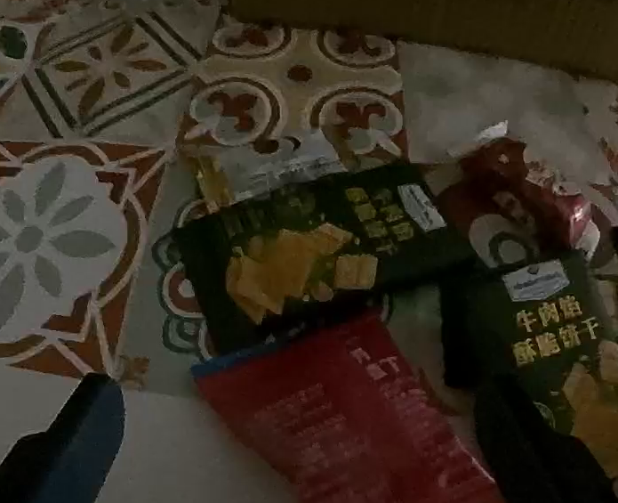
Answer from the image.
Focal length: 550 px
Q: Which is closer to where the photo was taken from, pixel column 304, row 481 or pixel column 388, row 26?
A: pixel column 304, row 481
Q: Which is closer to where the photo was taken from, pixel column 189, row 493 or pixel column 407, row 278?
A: pixel column 189, row 493
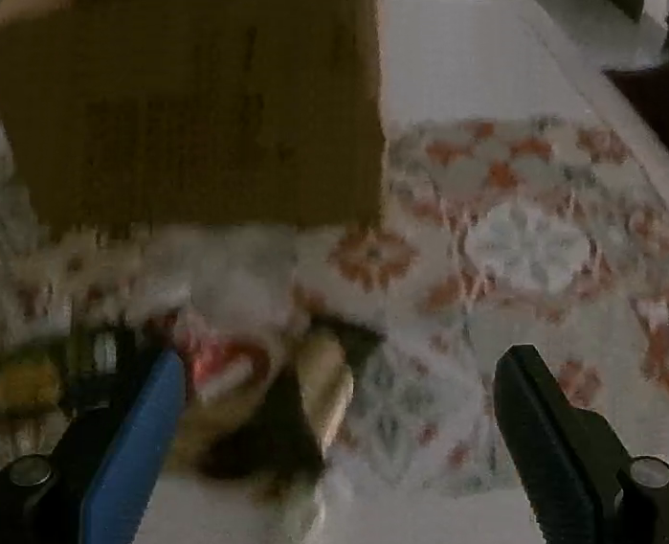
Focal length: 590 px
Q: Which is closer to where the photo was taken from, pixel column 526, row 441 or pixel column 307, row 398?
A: pixel column 526, row 441
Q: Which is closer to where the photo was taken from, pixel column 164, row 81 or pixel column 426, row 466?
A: pixel column 426, row 466
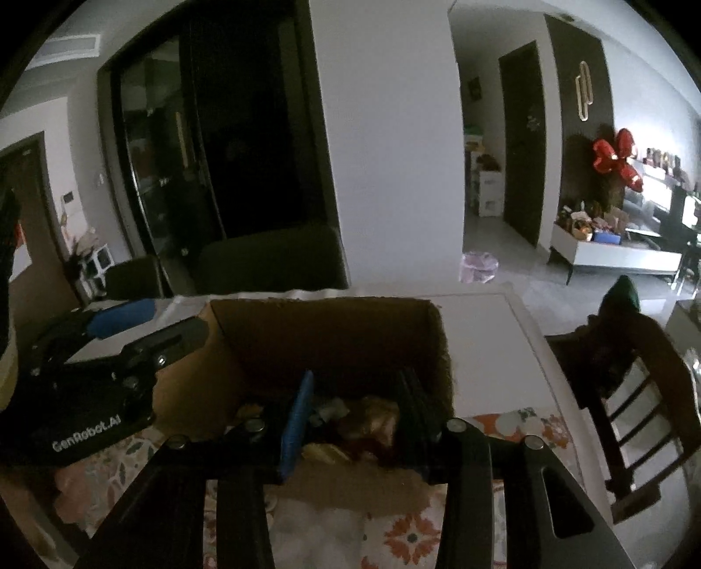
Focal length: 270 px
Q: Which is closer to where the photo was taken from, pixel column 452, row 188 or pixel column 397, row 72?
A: pixel column 397, row 72
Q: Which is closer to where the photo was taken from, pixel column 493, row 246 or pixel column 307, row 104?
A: pixel column 307, row 104
